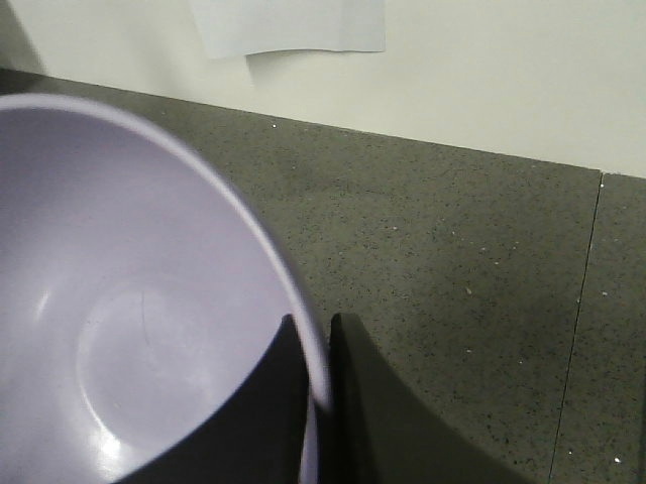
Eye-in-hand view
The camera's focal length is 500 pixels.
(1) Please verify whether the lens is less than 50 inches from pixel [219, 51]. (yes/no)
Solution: Yes
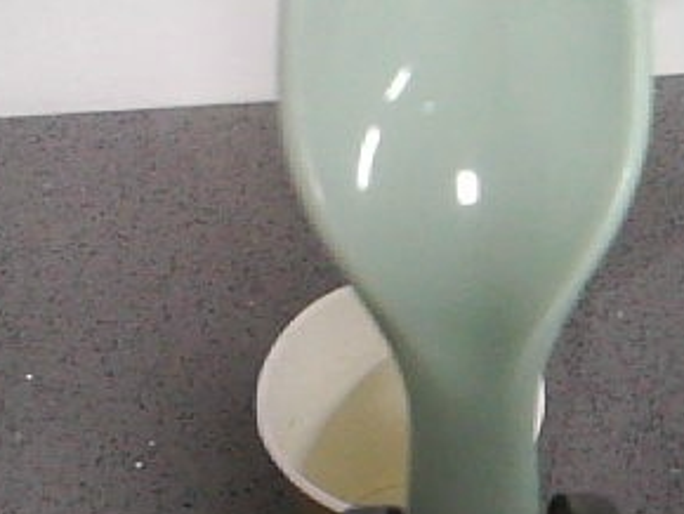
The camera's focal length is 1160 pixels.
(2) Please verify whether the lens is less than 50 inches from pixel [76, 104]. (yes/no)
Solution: Yes
